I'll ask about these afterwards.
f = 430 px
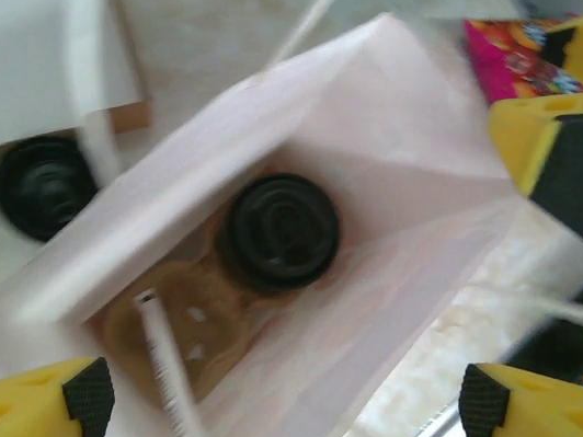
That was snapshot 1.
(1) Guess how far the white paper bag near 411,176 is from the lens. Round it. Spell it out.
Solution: twenty-six centimetres
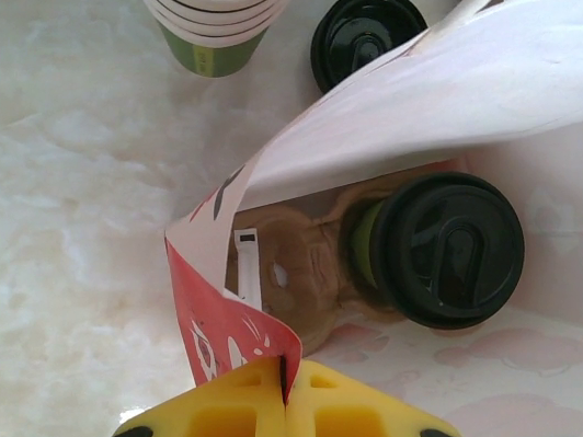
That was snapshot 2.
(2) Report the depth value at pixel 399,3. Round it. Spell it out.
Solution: thirty-two centimetres
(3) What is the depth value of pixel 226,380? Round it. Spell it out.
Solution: eight centimetres
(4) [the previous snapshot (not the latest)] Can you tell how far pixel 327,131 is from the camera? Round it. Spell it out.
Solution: twenty-nine centimetres
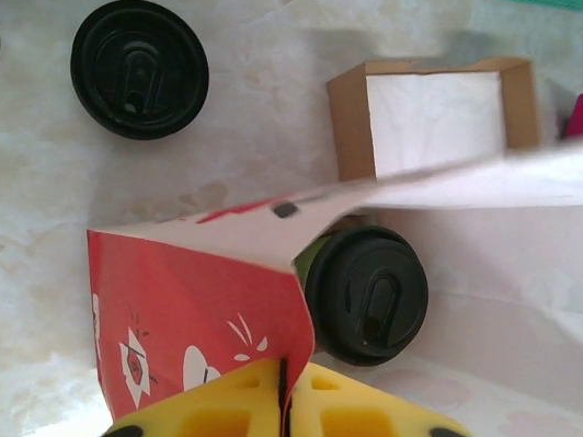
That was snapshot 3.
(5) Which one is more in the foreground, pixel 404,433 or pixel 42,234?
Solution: pixel 404,433
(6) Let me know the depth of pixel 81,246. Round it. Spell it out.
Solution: thirty centimetres
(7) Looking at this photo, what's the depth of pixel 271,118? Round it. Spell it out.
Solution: thirty-seven centimetres
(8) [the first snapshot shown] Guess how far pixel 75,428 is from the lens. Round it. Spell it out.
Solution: eight centimetres
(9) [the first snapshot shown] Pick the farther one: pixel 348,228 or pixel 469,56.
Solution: pixel 469,56
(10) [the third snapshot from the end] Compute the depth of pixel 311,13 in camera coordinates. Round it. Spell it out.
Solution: fifty centimetres
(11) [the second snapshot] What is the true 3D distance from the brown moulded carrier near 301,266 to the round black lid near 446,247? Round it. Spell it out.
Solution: ten centimetres
